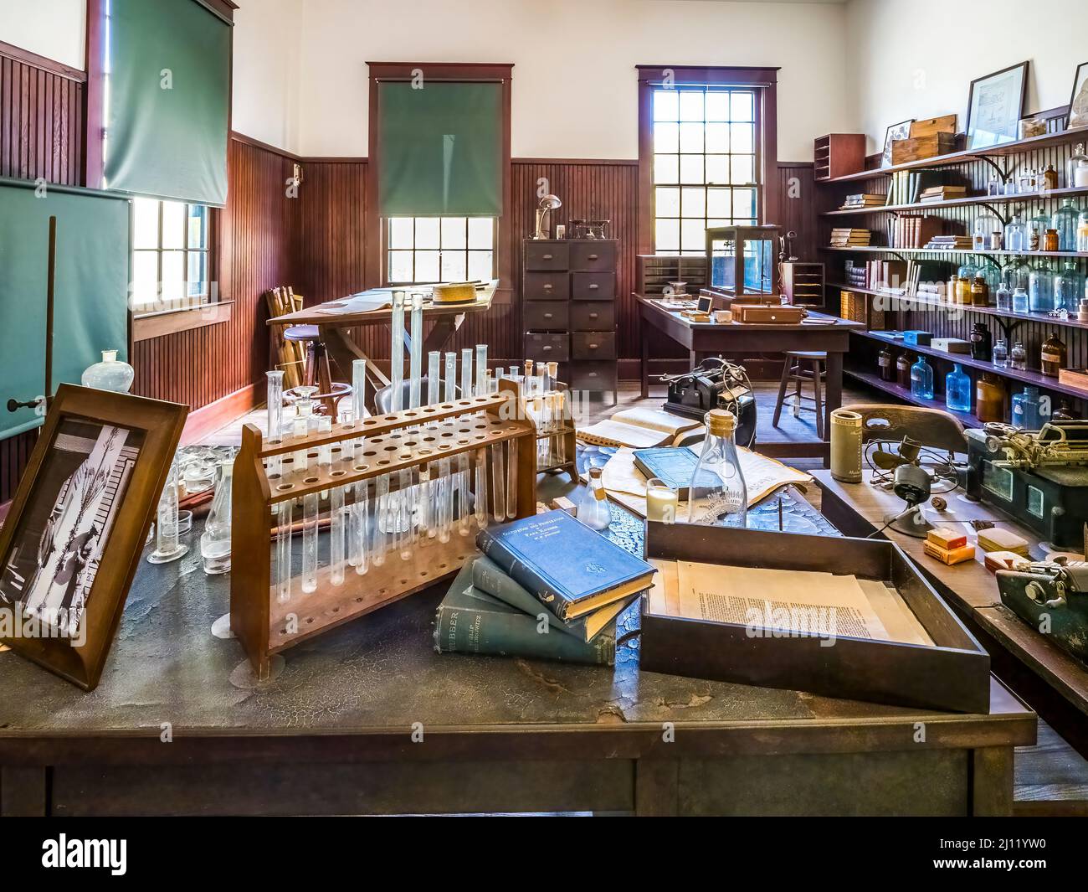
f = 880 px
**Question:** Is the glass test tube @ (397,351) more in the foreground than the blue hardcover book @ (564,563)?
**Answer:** No

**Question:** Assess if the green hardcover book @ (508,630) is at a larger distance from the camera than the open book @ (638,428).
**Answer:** No

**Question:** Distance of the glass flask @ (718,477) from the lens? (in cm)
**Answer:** 128.2

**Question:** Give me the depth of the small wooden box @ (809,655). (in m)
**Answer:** 0.876

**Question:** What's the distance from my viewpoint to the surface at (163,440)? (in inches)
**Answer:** 37.1

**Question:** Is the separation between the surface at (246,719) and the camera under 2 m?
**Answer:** Yes

